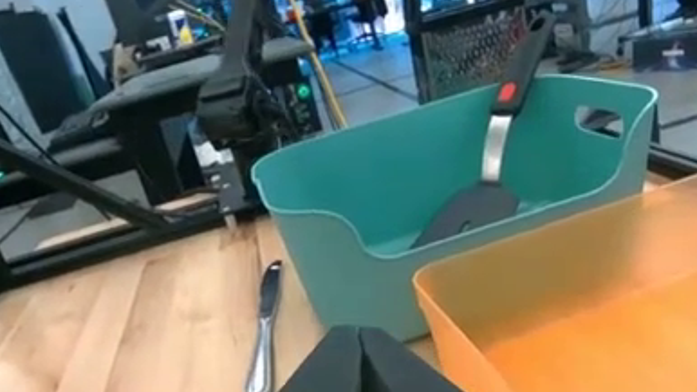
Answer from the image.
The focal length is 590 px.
Q1. How far away from the viewer does the surface at (667, 244) sit in centimetres? Just the number.
A1. 40

Q2. At what distance from the camera does the red-tipped handle @ (495, 159) appear in centimetres? Just the number.
A2. 52

Q3. The surface at (297, 259) is how far from the camera in centimetres? Just the number.
A3. 38

Q4. What depth does the camera see the surface at (398, 206) at in centimetres? Just the number.
A4. 55

Q5. Can you tell if the surface at (607, 217) is more than 80 cm away from the camera?
A5. No.

Q6. From the surface at (369, 273), how far is the red-tipped handle @ (495, 159) in centimetres? Just the number.
A6. 20

Q7. is the surface at (369, 273) behind the surface at (40, 383) depth-wise
A7. No.

